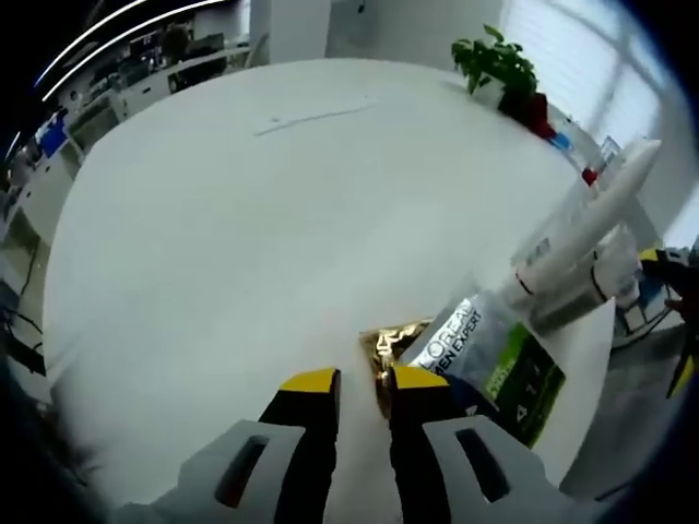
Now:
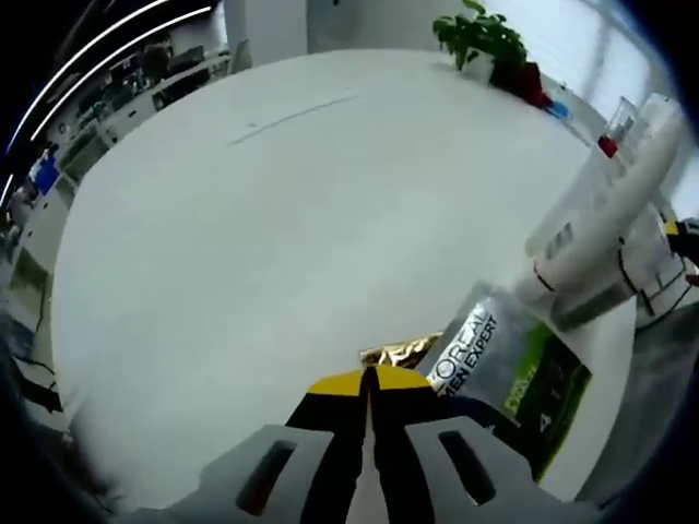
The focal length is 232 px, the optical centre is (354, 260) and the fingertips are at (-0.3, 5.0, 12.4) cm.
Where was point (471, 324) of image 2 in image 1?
[458, 315]
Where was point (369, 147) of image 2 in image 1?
[381, 157]
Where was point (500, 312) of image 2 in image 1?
[485, 309]
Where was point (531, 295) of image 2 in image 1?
[513, 297]
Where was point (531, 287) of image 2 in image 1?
[513, 290]
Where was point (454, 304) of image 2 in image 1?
[445, 295]
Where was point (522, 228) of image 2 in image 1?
[510, 242]
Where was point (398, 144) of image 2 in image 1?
[407, 157]
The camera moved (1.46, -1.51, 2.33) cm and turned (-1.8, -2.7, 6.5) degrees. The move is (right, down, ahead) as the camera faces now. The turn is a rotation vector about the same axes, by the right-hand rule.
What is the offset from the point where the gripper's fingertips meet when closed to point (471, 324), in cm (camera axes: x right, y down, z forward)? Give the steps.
Match in image 1: (458, 315)
Lens distortion: too large to triangulate
Depth by eye ≈ 13.6 cm
Right of the camera ≈ 7.8 cm
Down from the camera ≈ 4.3 cm
Offset = (right, down, depth) - fingertips = (7.8, 4.3, 13.6) - (-0.3, 5.0, 12.4) = (8.1, -0.7, 1.2) cm
Between the fingers? no
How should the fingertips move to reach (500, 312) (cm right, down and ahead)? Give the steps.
Match in image 1: (485, 309)
Lens distortion: too large to triangulate
Depth by eye ≈ 13.8 cm
Right of the camera ≈ 10.4 cm
Down from the camera ≈ 3.7 cm
Offset = (right, down, depth) - fingertips = (10.4, 3.7, 13.8) - (-0.3, 5.0, 12.4) = (10.7, -1.3, 1.4) cm
Between the fingers? no
